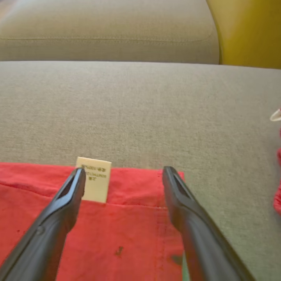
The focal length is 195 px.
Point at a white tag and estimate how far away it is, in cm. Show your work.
Pixel: (94, 177)
Edge pixels: (88, 200), (94, 159)
Size in pixels = √((94 - 88)² + (200 - 159)²) = 41 px
Real size ≈ 3.3 cm
Depth = focal length × real size / size in pixels = 195 × 3.3 / 41 = 15.7 cm
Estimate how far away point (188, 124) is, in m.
0.21
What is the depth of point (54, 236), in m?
0.07
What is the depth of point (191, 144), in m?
0.20
